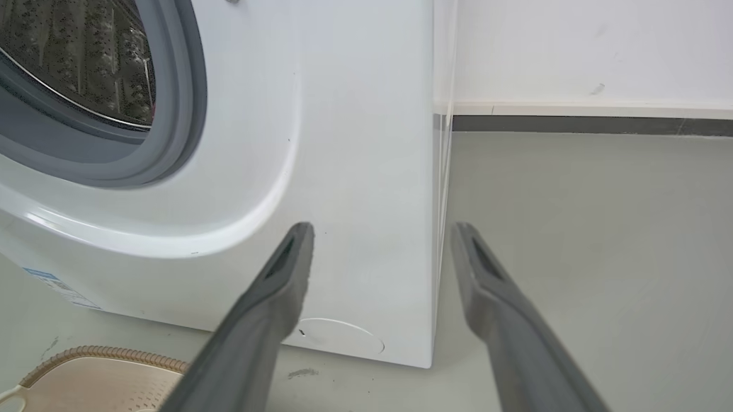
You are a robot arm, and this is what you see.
Depth comparison of the steel drum near (x=66, y=39) and the spot at (x=78, y=134): the farther is the steel drum near (x=66, y=39).
Looking through the camera, the spot at (x=352, y=364) is about 498mm away.
Between the spot at (x=210, y=60) and the spot at (x=164, y=205), the one that comes first in depth is the spot at (x=210, y=60).
The nearer to the camera, of the spot at (x=405, y=292) and the spot at (x=543, y=77), is the spot at (x=405, y=292).
The distance between the camera and the spot at (x=348, y=93) comes out to 185mm.
Between the spot at (x=543, y=77) and the steel drum near (x=66, y=39), the distance is 849mm.
